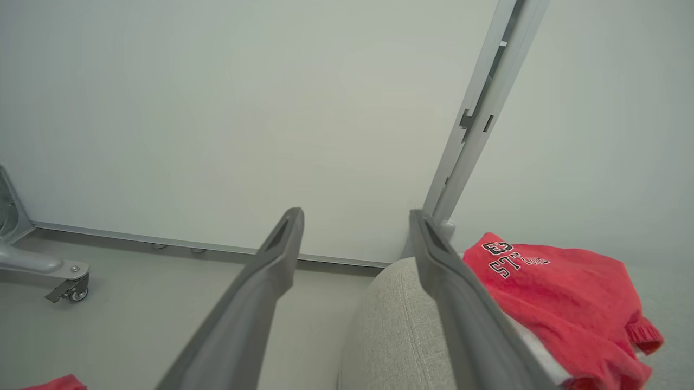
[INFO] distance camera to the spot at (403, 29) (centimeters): 45
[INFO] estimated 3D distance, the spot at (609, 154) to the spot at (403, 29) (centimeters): 54
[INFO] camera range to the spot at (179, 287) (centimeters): 63
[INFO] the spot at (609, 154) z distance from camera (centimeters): 57
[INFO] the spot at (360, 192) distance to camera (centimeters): 60
